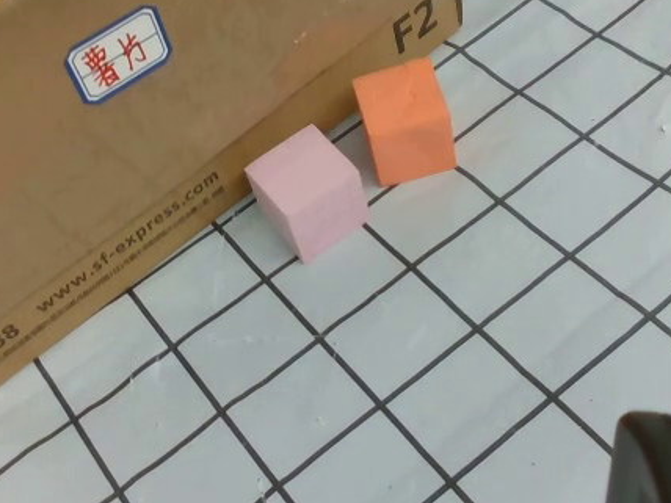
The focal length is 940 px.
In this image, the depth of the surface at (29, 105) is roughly 13in.
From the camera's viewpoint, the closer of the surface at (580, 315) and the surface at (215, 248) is the surface at (580, 315).
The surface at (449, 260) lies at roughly 15in from the camera.
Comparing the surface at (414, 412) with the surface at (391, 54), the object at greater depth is the surface at (391, 54).
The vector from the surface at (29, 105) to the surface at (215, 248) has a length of 5in.
